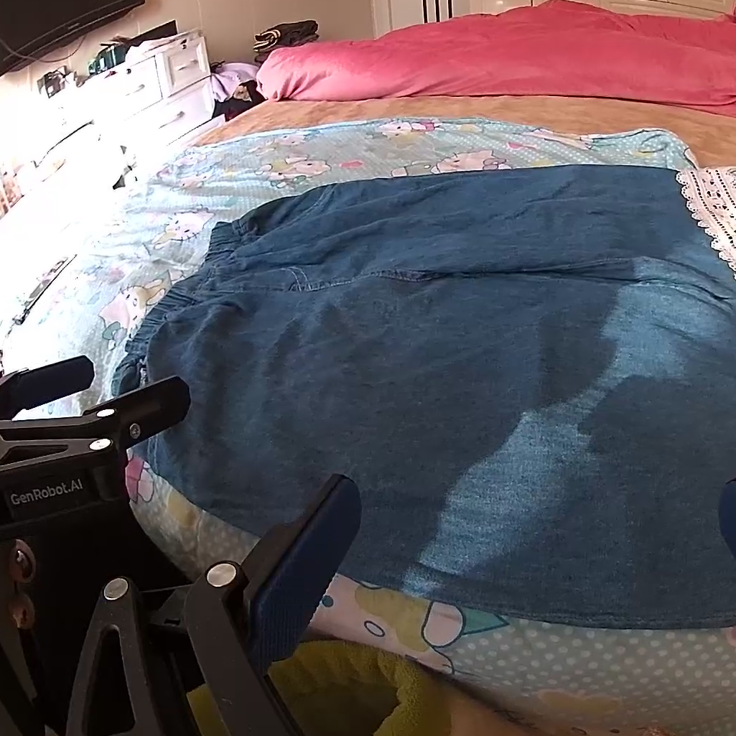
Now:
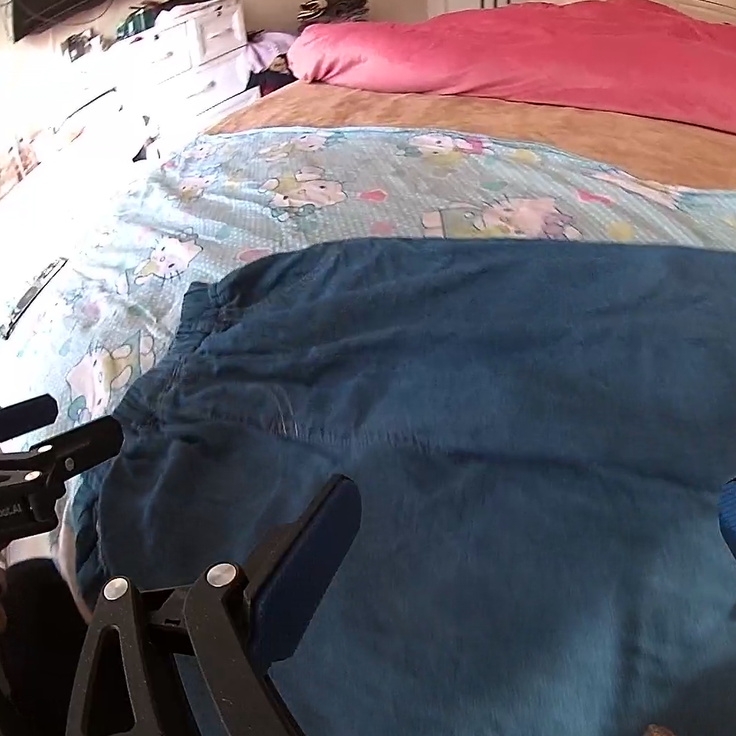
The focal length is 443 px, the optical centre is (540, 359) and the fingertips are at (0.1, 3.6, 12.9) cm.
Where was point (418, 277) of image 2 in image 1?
[393, 196]
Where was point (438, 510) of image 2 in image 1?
[412, 307]
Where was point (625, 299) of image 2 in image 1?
[543, 195]
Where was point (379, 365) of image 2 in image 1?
[369, 246]
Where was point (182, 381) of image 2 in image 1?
[217, 276]
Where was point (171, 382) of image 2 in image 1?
[207, 278]
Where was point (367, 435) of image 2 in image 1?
[363, 276]
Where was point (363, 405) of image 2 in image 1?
[359, 265]
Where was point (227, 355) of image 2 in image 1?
[253, 255]
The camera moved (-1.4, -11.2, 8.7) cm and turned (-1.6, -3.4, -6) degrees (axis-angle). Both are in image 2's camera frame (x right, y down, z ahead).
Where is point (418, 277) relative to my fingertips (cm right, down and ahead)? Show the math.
Same point in image 1: (393, 196)
Lens distortion: too large to triangulate
Depth ≈ 26.9 cm
Right of the camera ≈ -7.7 cm
Down from the camera ≈ -5.2 cm
Offset = (right, down, depth) - fingertips = (-7.7, -5.2, 26.9) - (0.1, 3.6, 12.9) = (-7.8, -8.8, 14.0) cm
Would the fingertips close on that exact spot? no
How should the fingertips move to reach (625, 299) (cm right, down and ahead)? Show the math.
Same point in image 1: (543, 195)
Lens distortion: too large to triangulate
Depth ≈ 27.1 cm
Right of the camera ≈ 5.3 cm
Down from the camera ≈ -3.8 cm
Offset = (right, down, depth) - fingertips = (5.3, -3.8, 27.1) - (0.1, 3.6, 12.9) = (5.2, -7.4, 14.2) cm
Would the fingertips close on that exact spot? no
